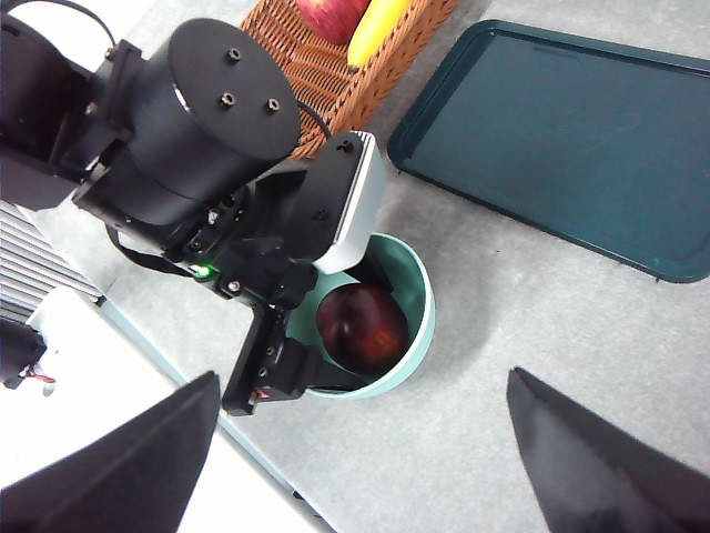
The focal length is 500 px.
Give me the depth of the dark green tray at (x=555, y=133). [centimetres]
Roughly 38.5 centimetres.
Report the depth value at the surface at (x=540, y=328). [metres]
Roughly 0.336 metres.
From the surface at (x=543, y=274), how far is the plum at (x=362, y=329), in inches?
Roughly 5.3 inches.
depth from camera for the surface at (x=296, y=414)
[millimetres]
Roughly 383 millimetres.
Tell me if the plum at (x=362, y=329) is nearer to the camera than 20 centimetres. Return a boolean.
False
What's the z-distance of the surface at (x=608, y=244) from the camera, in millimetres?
Roughly 334 millimetres.
